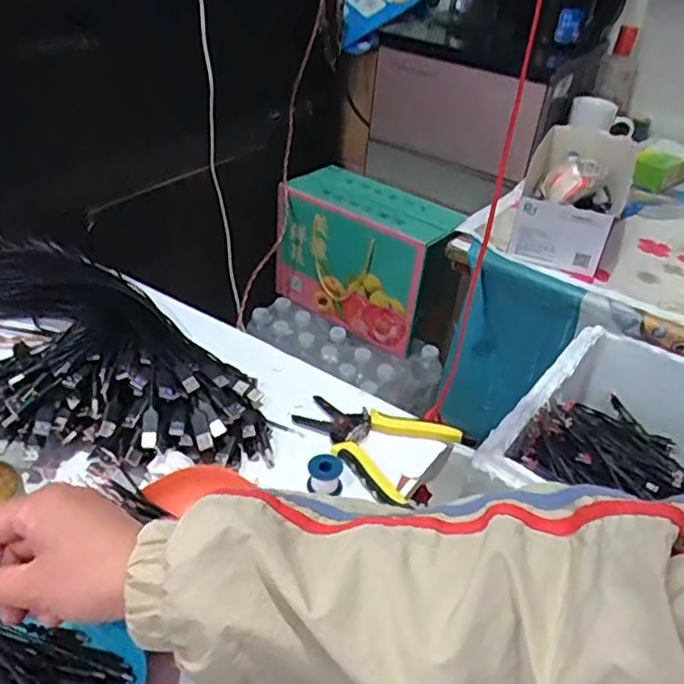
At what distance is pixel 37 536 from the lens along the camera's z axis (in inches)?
14.12

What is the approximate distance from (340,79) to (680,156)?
621 mm

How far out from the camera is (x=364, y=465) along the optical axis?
589 mm

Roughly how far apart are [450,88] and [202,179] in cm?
43.1

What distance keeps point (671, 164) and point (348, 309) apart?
2.050 feet

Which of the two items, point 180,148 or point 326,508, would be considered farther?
point 180,148

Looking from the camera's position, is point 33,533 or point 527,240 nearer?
point 33,533

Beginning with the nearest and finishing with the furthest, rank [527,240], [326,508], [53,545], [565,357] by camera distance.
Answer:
1. [53,545]
2. [326,508]
3. [565,357]
4. [527,240]

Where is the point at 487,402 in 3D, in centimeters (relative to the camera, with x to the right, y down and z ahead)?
(21.8, 9.1, 98.8)

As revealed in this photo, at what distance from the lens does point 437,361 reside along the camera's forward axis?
48.81 inches

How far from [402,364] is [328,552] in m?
0.85

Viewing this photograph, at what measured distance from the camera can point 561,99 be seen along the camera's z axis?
1.07 meters

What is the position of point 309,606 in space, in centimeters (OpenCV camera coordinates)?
(-1.6, 12.7, 31.7)

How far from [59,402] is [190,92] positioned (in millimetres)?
550

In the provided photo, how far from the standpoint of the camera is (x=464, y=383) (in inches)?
39.37

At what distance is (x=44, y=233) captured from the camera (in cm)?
105.6

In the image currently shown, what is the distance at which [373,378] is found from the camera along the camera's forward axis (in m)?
1.18

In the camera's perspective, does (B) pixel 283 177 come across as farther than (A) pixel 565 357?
Yes

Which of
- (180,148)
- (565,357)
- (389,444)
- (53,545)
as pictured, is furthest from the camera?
(180,148)

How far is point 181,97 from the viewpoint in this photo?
3.092ft

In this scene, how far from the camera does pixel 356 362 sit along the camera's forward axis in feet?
3.90

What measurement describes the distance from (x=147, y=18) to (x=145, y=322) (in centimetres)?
47.7

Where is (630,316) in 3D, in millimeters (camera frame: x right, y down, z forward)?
(362, -33, 828)
